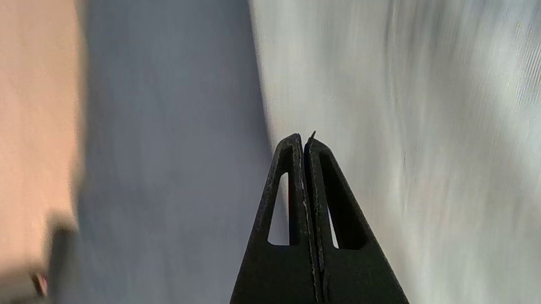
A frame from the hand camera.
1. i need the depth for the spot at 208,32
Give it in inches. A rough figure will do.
8 in.
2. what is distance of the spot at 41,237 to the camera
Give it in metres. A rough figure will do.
0.21 m.
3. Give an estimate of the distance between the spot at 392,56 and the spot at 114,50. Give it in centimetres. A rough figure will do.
18 cm.
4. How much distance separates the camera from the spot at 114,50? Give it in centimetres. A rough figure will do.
19 cm.
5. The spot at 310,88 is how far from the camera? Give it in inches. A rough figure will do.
9 in.
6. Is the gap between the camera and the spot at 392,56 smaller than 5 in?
No.
